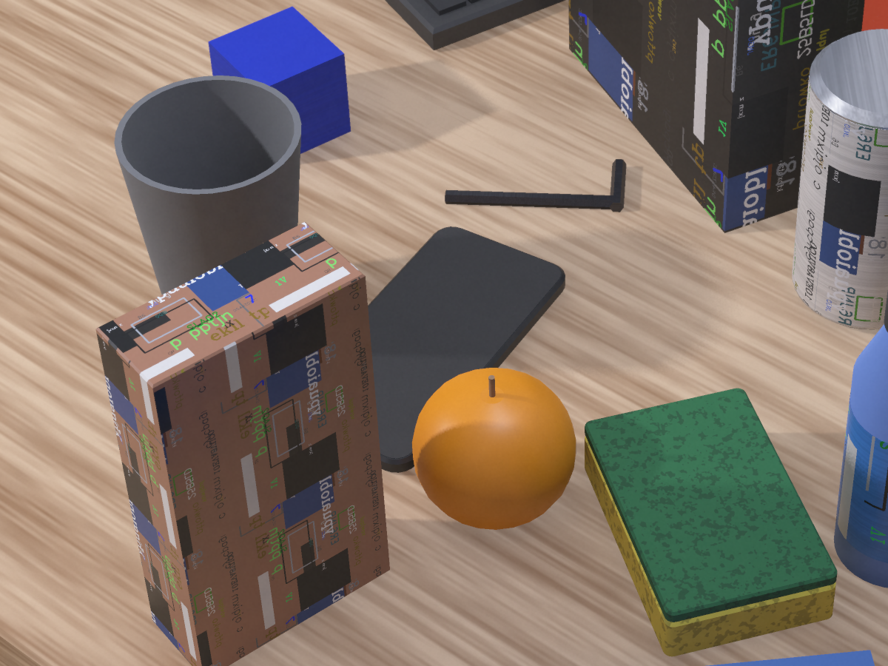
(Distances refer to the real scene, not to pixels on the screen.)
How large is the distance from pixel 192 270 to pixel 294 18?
0.199m

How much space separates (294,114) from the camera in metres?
0.999

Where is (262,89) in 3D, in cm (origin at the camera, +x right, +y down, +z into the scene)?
(-7.8, -10.4, 101.3)

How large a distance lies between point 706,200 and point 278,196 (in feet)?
0.739

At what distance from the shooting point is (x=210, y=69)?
1203 millimetres

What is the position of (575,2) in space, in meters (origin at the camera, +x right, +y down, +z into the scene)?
(0.065, -0.165, 1.175)

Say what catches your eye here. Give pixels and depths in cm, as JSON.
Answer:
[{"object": "sponge", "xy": [708, 522], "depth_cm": 93.3}, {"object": "box", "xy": [250, 445], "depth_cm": 85.7}]

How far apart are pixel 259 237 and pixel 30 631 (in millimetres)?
189

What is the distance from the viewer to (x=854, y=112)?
0.968m

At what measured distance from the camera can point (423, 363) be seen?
1.031 metres

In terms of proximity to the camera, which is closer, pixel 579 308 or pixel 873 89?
pixel 873 89

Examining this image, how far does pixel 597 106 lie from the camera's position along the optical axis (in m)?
1.169

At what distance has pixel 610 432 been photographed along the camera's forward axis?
970 mm

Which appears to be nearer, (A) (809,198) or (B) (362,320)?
(B) (362,320)

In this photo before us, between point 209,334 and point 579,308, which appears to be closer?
point 209,334

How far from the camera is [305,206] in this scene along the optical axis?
3.684ft

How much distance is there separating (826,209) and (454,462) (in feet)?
0.670

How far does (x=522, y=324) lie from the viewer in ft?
3.436
